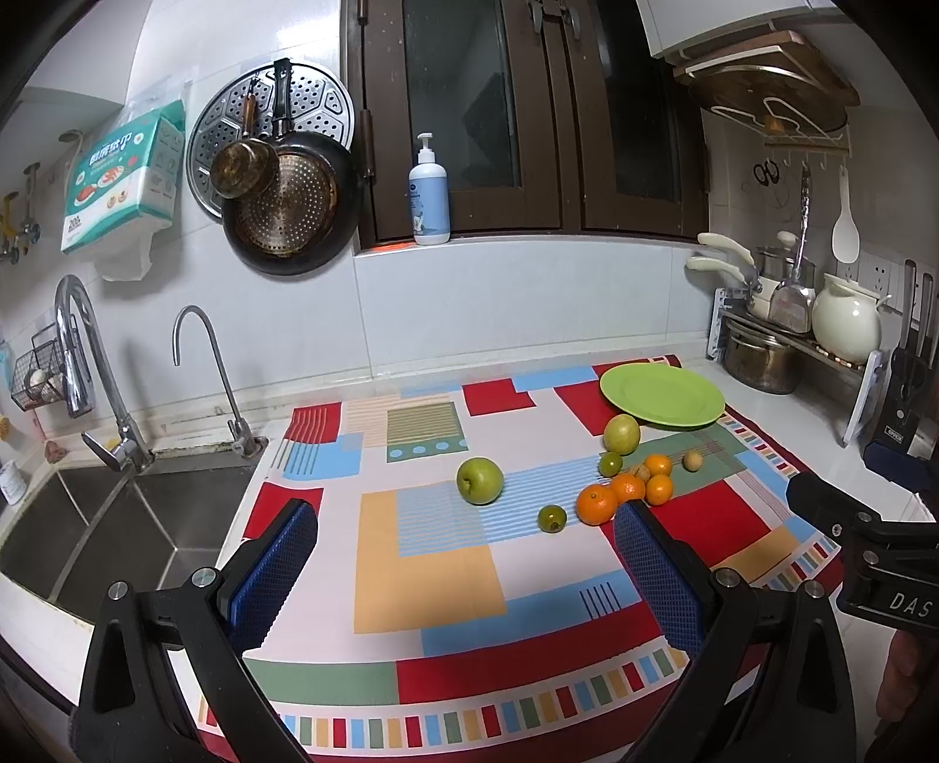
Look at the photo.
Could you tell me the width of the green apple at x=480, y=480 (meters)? 0.05 m
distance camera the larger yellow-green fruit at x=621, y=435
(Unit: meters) 0.41 m
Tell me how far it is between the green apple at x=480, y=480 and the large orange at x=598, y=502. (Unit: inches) 5 in
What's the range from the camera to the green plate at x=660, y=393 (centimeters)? 55 cm
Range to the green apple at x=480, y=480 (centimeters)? 36 cm
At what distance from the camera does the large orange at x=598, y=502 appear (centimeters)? 32 cm
